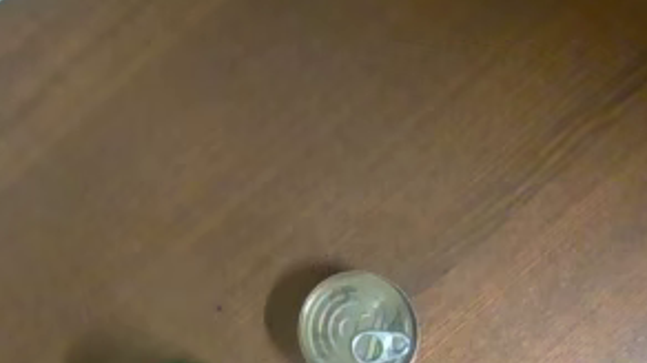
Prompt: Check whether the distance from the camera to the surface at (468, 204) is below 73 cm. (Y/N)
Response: Y

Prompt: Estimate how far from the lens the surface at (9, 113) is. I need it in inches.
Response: I'd estimate 22.2 in.

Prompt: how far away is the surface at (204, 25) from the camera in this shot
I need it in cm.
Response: That's 57.4 cm.

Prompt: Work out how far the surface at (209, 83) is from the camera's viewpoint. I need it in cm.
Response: 55.9 cm from the camera.

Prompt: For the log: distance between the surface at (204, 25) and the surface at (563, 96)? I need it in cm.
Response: 27.5 cm

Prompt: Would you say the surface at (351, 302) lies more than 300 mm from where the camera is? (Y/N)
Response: Y

